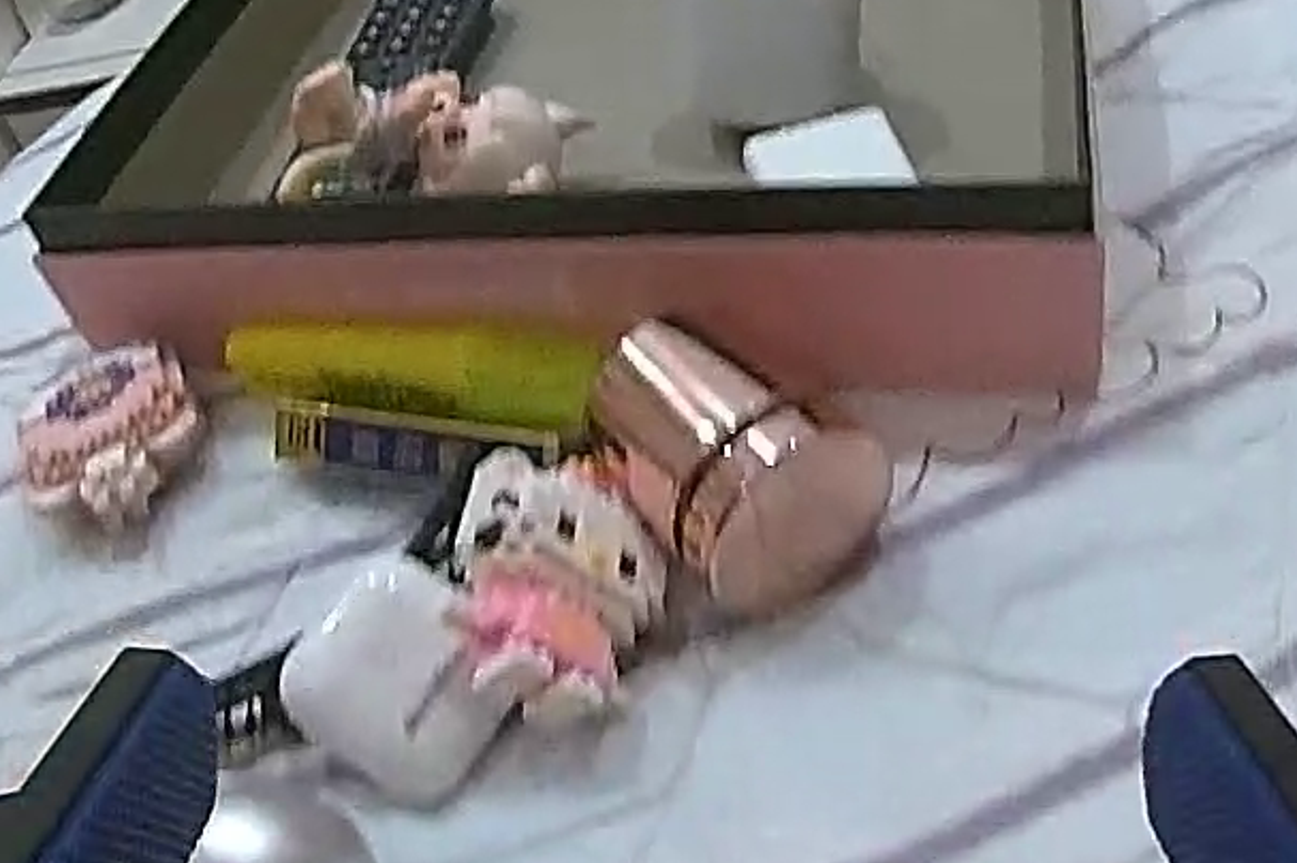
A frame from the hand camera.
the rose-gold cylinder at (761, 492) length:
6.4 cm
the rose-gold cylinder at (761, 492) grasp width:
3.8 cm
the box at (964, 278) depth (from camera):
28.0 cm
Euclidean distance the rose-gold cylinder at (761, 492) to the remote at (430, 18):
25.2 cm
